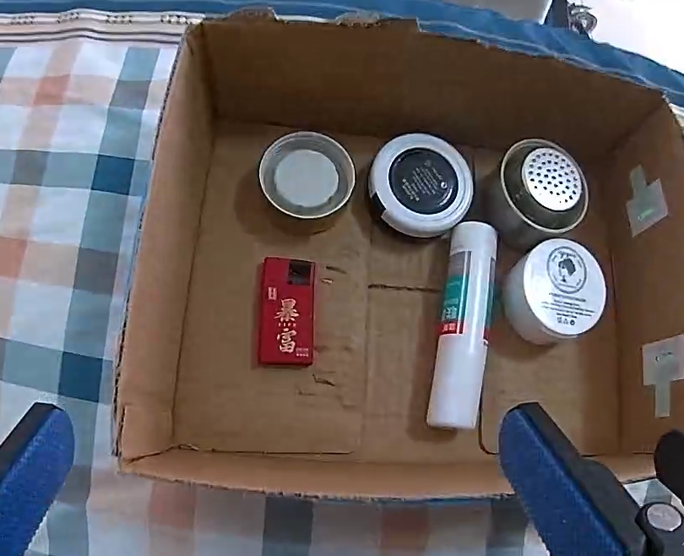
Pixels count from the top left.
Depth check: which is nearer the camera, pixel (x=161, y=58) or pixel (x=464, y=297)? pixel (x=464, y=297)
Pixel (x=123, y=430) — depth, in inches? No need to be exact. 8 inches
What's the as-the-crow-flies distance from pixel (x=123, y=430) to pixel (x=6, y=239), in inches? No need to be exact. 8 inches
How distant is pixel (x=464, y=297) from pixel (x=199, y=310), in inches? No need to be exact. 7 inches
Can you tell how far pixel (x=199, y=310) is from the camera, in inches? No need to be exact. 13 inches
